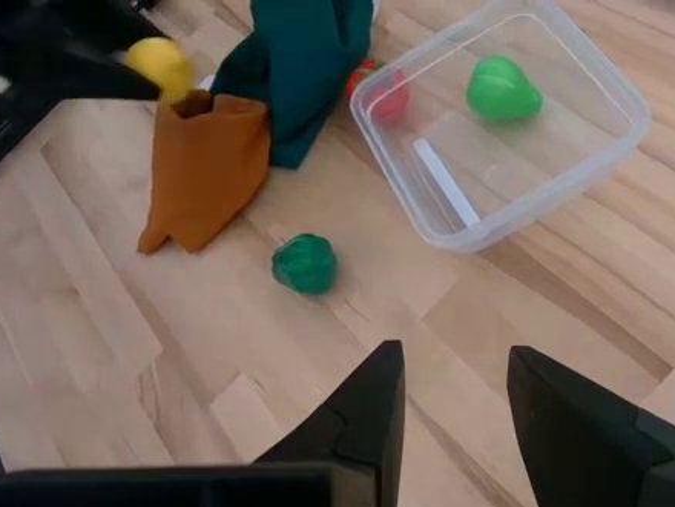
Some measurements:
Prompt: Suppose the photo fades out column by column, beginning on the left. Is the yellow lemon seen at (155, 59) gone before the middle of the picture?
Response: Yes.

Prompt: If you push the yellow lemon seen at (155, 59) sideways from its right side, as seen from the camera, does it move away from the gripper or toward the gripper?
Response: Away from the gripper.

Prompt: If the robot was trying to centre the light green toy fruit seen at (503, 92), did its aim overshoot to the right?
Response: No.

